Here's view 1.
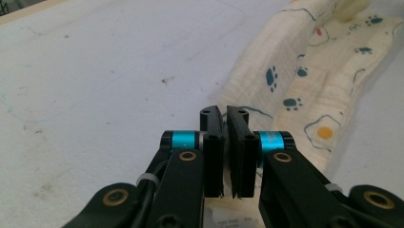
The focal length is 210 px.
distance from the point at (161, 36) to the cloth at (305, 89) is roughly 17 centimeters
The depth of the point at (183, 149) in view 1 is 7 centimeters.
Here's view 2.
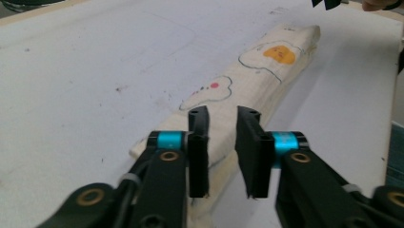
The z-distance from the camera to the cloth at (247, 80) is 20 centimeters.
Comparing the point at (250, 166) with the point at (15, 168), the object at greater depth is the point at (15, 168).
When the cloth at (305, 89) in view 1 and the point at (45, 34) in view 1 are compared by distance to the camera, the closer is the cloth at (305, 89) in view 1.
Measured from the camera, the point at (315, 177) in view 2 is 6 centimeters away.
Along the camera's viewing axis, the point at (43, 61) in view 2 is 26 centimeters out.
